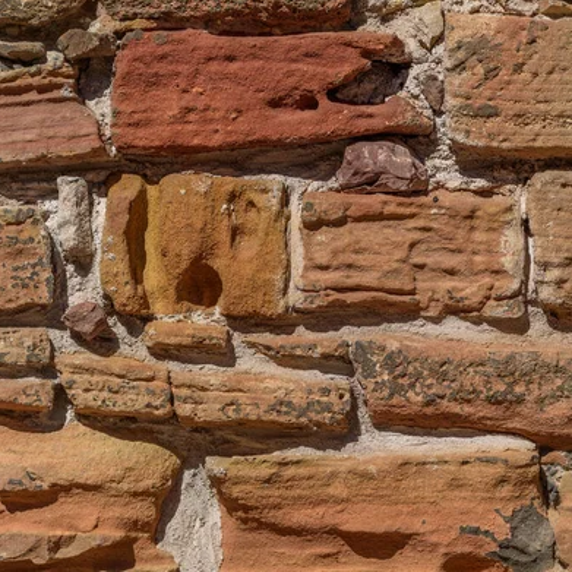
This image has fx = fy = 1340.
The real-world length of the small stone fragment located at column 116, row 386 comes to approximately 0.16m.
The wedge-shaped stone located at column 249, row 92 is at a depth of 1.74m.
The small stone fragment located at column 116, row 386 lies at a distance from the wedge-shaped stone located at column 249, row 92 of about 0.42m.
